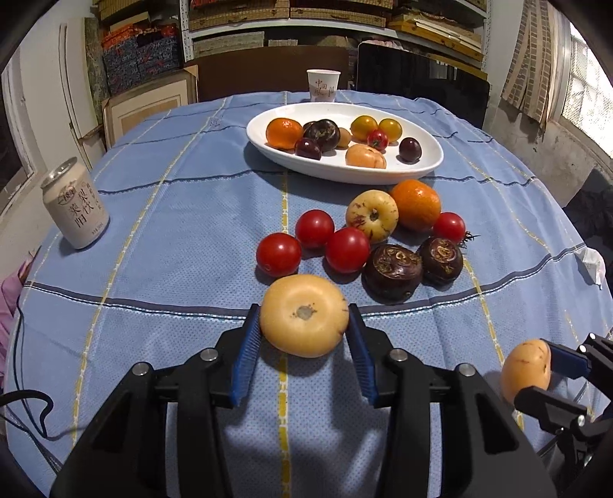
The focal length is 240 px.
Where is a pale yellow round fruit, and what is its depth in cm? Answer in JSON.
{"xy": [305, 310], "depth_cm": 10.3}
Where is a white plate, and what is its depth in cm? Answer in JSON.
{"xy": [333, 168], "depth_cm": 19.5}
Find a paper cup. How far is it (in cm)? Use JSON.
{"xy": [322, 80], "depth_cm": 39.4}
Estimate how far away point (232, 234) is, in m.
0.192
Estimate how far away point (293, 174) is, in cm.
24.8
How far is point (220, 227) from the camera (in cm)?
19.6
